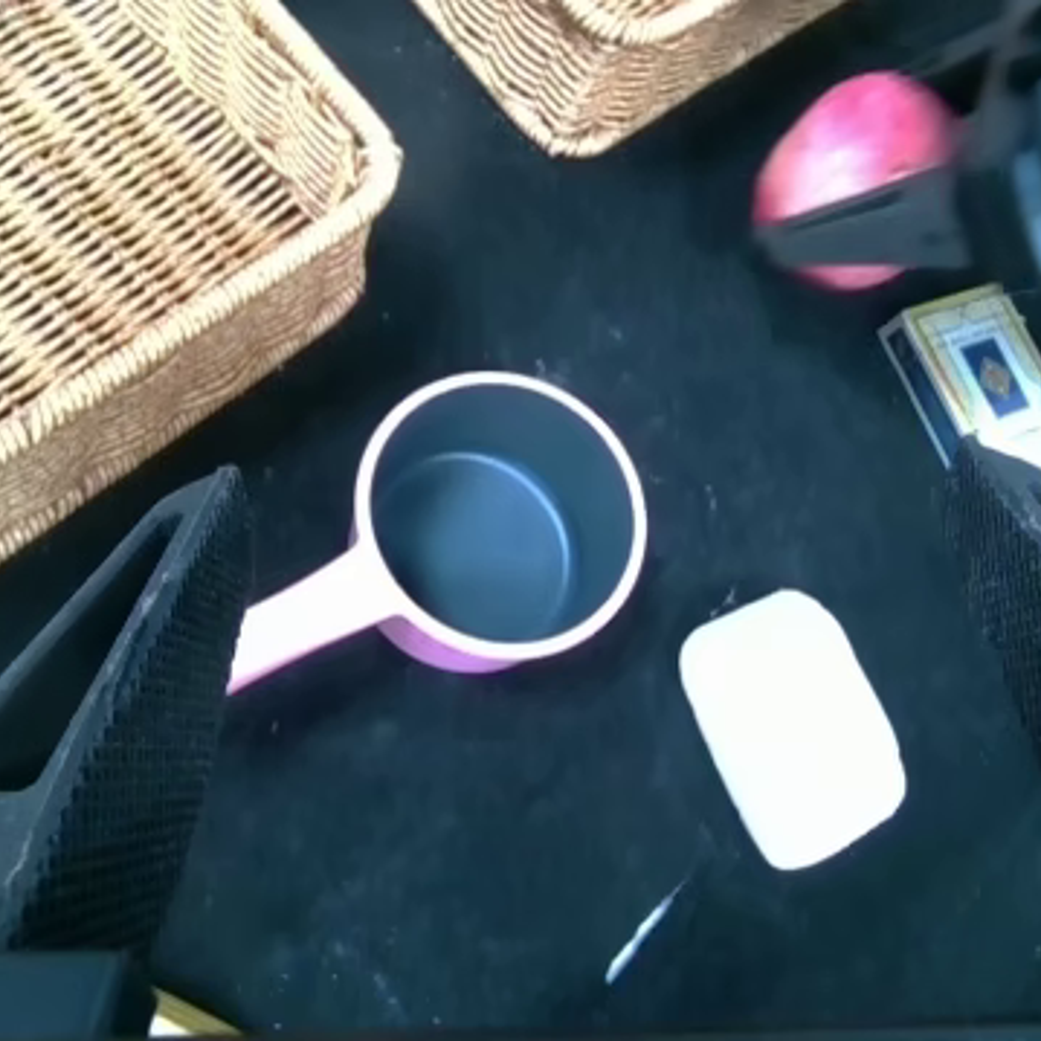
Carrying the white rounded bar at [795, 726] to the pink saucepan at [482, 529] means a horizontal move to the left in the frame.
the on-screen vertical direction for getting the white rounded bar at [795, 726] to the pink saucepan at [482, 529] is up
